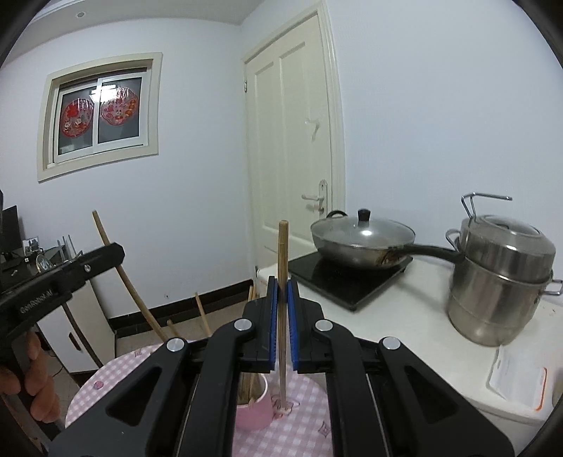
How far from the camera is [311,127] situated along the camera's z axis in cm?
100.9

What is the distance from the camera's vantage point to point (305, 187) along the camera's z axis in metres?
1.15

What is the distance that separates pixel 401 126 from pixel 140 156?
1541 mm

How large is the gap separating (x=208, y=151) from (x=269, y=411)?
160.8cm

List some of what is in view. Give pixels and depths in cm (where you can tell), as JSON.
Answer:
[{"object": "steel pot", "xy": [502, 280]}, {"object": "cup", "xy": [255, 411], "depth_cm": 22.5}, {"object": "lidded wok", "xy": [362, 239], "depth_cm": 54.0}]

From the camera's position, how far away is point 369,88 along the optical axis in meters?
0.69

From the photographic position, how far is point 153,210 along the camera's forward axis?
135.9 cm

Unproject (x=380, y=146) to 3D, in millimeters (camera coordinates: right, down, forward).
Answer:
(386, -318, 734)

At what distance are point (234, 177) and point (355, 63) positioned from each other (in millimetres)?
1222

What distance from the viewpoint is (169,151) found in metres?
1.34

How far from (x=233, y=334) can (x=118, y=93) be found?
1884 millimetres

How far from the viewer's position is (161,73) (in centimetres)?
112.7

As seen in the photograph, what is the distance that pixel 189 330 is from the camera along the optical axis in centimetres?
140.4

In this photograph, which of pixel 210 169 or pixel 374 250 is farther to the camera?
pixel 210 169

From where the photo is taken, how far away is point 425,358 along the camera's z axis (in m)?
0.28

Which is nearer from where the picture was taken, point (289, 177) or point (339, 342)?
point (339, 342)

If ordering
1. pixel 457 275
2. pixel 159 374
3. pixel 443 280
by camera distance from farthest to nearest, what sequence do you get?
1. pixel 443 280
2. pixel 457 275
3. pixel 159 374

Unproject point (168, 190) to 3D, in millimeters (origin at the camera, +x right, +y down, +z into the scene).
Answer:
(-807, -281, 1394)
